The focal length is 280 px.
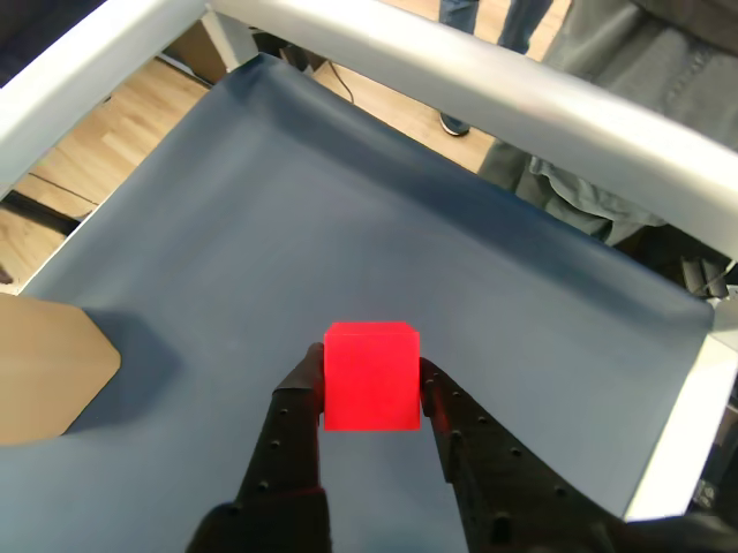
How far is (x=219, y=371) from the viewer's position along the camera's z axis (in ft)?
0.66

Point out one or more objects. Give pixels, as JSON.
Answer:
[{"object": "red cube", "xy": [369, 375]}, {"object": "pale metal frame bar", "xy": [486, 81]}]
